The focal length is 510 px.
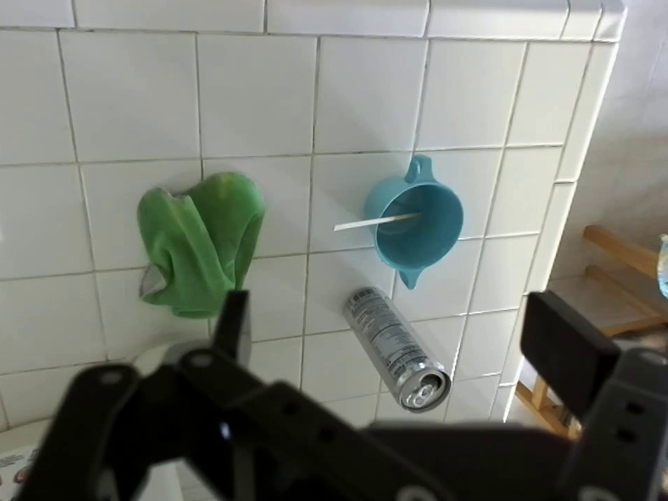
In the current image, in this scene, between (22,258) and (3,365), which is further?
(3,365)

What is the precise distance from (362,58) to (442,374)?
0.31 m

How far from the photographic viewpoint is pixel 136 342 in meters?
0.54

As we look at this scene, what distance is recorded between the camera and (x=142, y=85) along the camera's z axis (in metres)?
0.44

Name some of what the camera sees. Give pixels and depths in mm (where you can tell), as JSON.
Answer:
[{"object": "green cloth", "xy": [200, 251], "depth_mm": 484}, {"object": "silver can", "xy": [397, 348], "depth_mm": 511}, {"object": "thin pale stick", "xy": [378, 222]}]

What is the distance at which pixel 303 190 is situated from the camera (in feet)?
1.73

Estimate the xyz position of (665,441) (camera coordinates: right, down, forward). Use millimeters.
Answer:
(54, 31, 88)

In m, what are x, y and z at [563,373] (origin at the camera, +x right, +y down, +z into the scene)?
(0.061, 0.033, 0.142)

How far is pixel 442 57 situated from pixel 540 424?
5.650 ft

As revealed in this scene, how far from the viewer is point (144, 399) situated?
4.19 inches

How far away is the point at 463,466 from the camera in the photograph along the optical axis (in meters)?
0.09

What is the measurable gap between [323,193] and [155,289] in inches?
7.81

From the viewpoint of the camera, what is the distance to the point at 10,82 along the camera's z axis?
401mm

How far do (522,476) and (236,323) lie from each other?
0.243 ft

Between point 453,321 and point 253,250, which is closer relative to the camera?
point 253,250

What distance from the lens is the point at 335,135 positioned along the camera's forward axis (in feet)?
1.69

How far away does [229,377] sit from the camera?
0.11 metres
